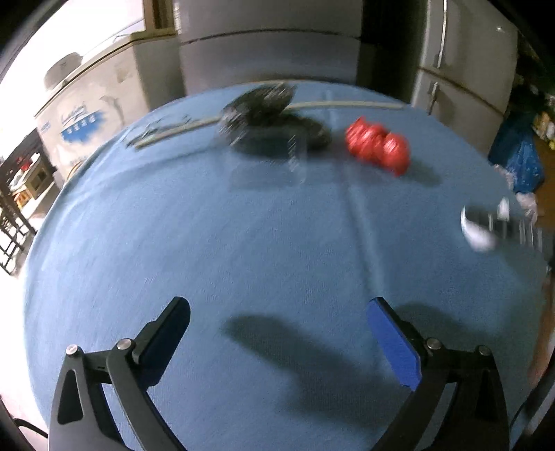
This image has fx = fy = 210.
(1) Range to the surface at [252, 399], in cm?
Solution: about 9.4 centimetres
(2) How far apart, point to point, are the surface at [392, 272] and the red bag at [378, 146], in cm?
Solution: about 13.0 centimetres
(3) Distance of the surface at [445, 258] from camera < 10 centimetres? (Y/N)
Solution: N
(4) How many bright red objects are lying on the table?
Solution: One.
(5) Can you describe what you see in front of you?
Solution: I see a blue tabletop with a red object, a dark crumpled-looking item and a thin stick near the far side, with my black gripper at the bottom of the view.
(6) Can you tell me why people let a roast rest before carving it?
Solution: Resting lets the juices settle back into the meat, so less runs out when it is cut.
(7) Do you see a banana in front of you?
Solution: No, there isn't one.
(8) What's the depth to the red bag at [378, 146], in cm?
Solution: about 18.7 centimetres
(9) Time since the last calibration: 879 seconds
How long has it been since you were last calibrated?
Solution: It has been 879 seconds since my last calibration.
